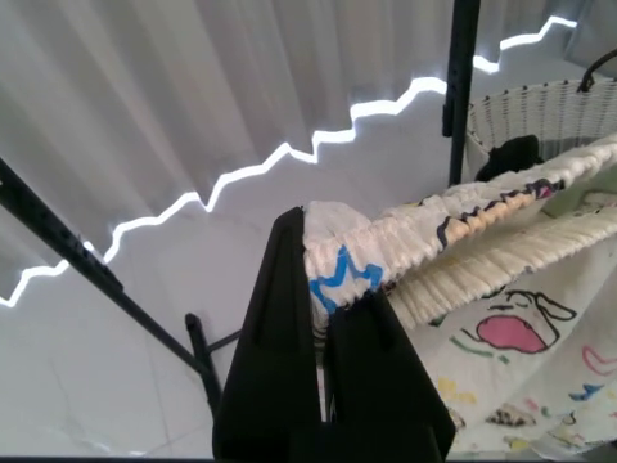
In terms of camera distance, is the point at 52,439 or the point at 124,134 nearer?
the point at 52,439

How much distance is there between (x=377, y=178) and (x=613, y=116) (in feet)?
2.15

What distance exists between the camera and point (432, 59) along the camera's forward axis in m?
1.57

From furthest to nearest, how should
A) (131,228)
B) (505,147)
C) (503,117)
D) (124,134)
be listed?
1. (131,228)
2. (124,134)
3. (503,117)
4. (505,147)

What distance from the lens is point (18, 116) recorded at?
41.17 inches

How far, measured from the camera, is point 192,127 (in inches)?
52.29

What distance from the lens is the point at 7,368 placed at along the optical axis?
3.873ft

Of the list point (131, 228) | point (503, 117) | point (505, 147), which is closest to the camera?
point (505, 147)

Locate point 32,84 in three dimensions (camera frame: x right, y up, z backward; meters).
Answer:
(-0.711, 0.381, -1.012)

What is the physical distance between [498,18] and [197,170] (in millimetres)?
1207

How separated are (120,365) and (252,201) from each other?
664mm

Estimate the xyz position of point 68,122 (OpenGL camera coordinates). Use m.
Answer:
(-0.681, 0.309, -1.125)

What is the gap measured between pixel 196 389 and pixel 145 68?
2.888ft

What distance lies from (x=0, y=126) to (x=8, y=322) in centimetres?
65.1

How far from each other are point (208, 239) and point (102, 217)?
393 millimetres

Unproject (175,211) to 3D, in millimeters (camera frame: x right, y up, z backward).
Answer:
(-482, 71, -1470)

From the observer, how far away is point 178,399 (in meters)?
1.05

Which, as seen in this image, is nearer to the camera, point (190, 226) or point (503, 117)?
point (503, 117)

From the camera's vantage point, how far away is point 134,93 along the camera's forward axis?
115.7 cm

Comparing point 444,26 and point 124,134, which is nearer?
point 124,134

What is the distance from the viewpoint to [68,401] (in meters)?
1.09

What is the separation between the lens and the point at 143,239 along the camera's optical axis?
1409mm

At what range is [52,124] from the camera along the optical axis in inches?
43.57
